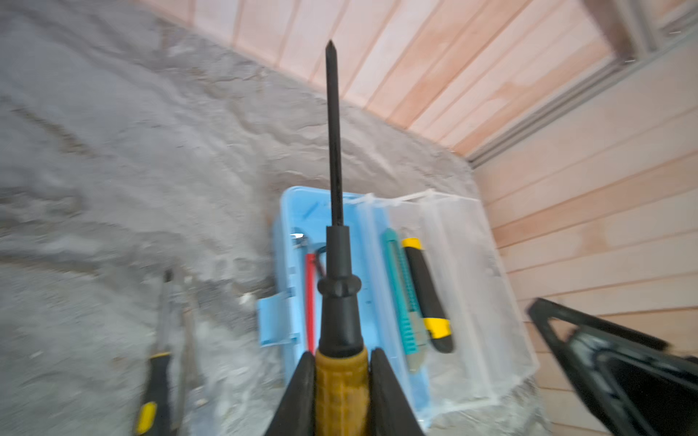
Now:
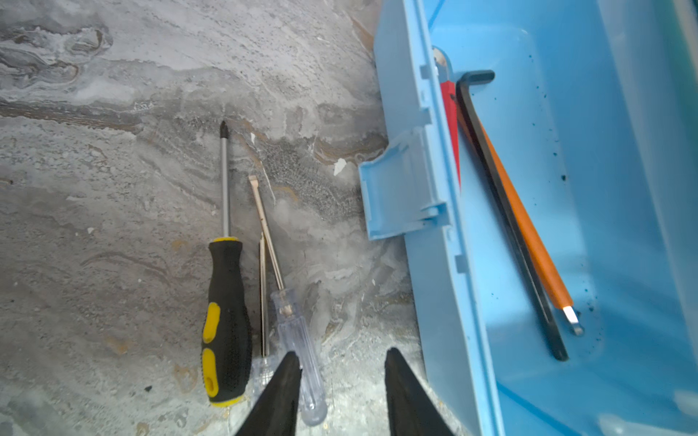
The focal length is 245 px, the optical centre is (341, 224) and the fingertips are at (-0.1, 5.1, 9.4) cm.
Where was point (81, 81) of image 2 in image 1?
[52, 236]
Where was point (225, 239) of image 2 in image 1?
[161, 354]
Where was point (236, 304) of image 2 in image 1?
[162, 402]
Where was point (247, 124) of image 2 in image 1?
[186, 270]
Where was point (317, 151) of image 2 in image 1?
[232, 288]
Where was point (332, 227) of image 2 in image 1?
[237, 339]
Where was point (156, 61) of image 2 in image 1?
[122, 225]
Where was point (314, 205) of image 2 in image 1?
[226, 324]
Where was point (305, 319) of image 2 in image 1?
[212, 407]
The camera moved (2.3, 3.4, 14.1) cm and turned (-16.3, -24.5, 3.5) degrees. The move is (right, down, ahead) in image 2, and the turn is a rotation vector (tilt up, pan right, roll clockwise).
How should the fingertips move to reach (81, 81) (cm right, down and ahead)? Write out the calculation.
In image 1: (52, 236)
Lens distortion: small
With the camera's turn undone = (52, 236) rotated by (16.3, 24.5, -3.5) degrees = (222, 181)
Shift in x = 222 - 81 = 141 px
Pixels from centre = 222 - 341 = -119 px
Depth = (focal length * move right - pixels from centre * move ahead) / shift = (245 * 2.3 - (-119) * 14.1) / 141 = (563.5 - (-1677.9)) / 141 = 2241.4 / 141 = 15.9 cm
Right of the camera ≈ -16.9 cm
Down from the camera ≈ -8.8 cm
Offset = (right, down, depth) - fingertips = (-16.9, -8.8, 15.9) - (-0.1, 5.1, 9.4) = (-16.8, -13.9, 6.5) cm
Would closing now pinch that exact spot? no
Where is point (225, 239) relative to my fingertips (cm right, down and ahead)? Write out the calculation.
In image 1: (161, 354)
Lens distortion: small
With the camera's turn undone = (161, 354) rotated by (16.3, 24.5, -3.5) degrees = (303, 266)
Shift in x = 303 - 225 = 78 px
Pixels from centre = 303 - 341 = -38 px
Depth = (focal length * move right - pixels from centre * move ahead) / shift = (245 * 2.3 - (-38) * 14.1) / 78 = (563.5 - (-535.8)) / 78 = 1099.3 / 78 = 14.1 cm
Right of the camera = (x - centre x) * depth / focal length = (225 - 341) * 14.1 / 245 = -6.7 cm
Down from the camera = (y - centre y) * depth / focal length = (239 - 224) * 14.1 / 245 = 0.9 cm
Offset = (right, down, depth) - fingertips = (-6.7, 0.9, 14.1) - (-0.1, 5.1, 9.4) = (-6.6, -4.2, 4.7) cm
Would closing now pinch that exact spot? no
